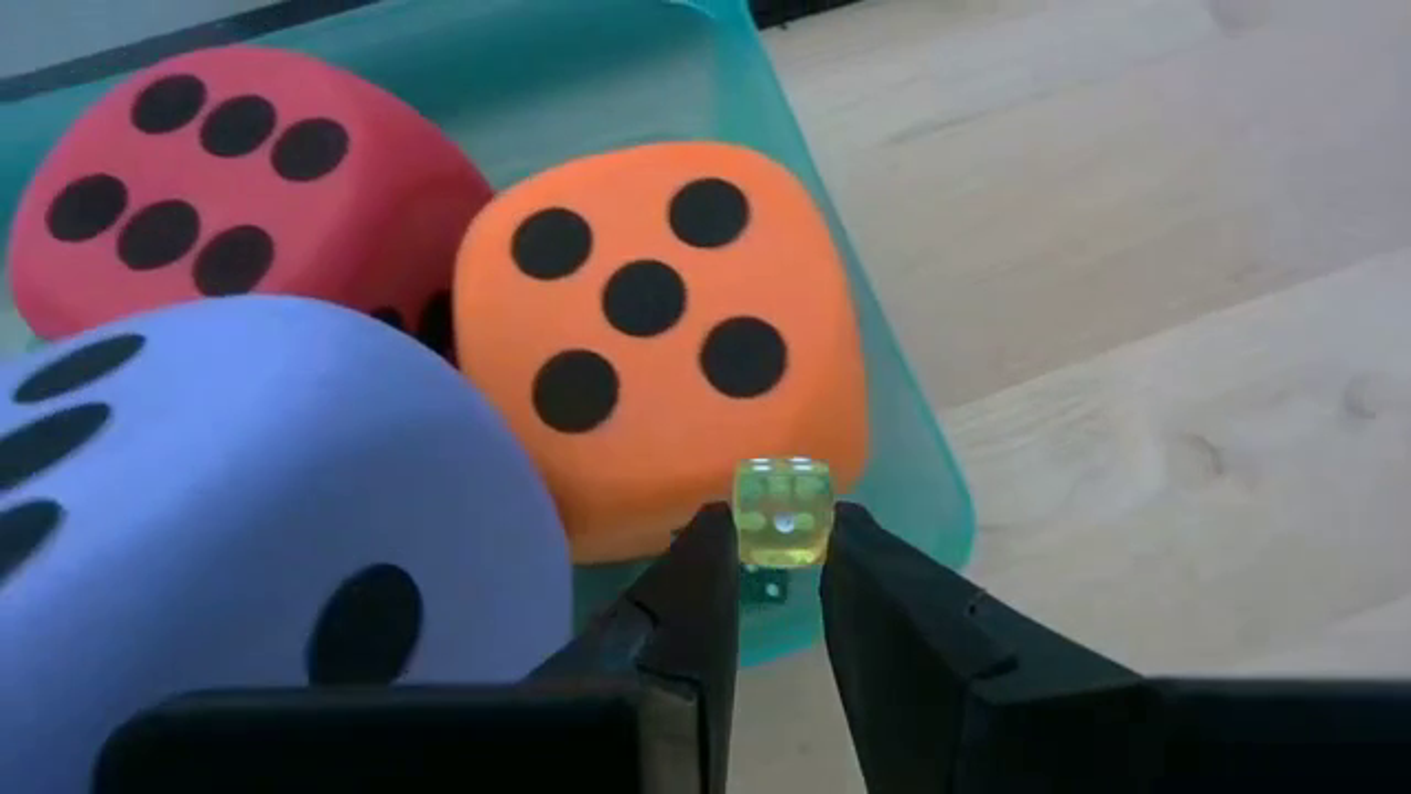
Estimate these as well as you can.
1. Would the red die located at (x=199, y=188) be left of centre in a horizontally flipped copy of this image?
no
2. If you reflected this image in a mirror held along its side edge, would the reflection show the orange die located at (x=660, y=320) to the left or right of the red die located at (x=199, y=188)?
left
